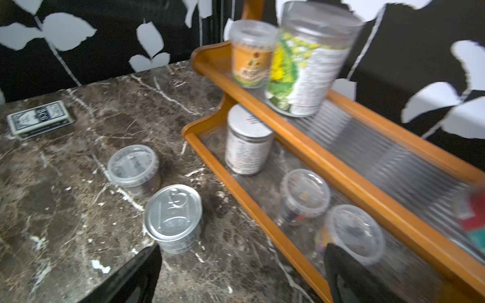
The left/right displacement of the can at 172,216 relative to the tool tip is nine centimetres left.
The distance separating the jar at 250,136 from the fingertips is eighteen centimetres.
